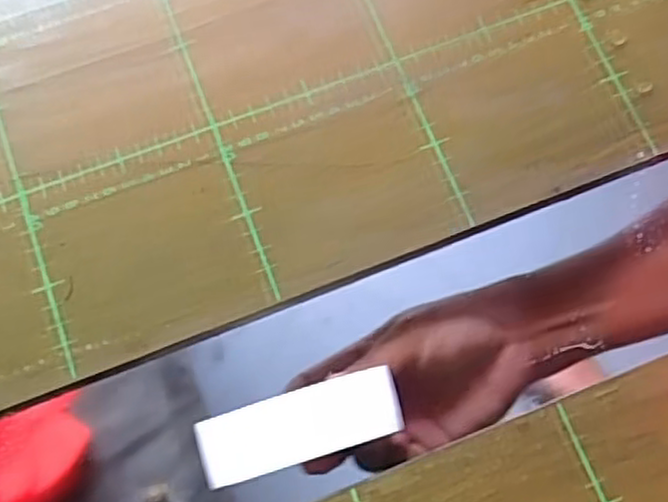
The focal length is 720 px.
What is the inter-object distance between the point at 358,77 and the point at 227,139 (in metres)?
0.076

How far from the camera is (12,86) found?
37.7 cm

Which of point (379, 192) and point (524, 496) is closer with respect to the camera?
point (524, 496)

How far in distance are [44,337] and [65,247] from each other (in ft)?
0.147

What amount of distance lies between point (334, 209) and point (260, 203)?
37mm

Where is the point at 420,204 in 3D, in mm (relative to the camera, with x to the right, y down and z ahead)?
(43, -23, 360)

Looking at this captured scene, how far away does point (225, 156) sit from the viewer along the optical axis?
367 mm

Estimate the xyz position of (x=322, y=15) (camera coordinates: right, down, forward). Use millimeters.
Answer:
(-6, -126, 387)

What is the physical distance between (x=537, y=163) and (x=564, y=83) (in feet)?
0.160

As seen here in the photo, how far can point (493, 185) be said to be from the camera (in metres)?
0.362

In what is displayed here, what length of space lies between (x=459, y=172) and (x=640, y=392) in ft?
0.441

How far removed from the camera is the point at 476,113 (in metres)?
0.373

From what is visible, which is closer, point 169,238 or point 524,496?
point 524,496

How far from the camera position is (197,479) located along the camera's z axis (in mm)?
894

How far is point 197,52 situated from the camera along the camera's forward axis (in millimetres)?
383

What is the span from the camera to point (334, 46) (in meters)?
0.382

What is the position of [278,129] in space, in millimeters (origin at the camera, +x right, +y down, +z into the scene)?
(-29, -62, 371)

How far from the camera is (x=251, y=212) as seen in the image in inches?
14.12

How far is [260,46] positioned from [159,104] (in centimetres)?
6.1

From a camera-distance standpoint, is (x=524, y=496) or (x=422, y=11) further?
(x=422, y=11)

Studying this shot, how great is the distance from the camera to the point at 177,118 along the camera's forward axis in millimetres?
374
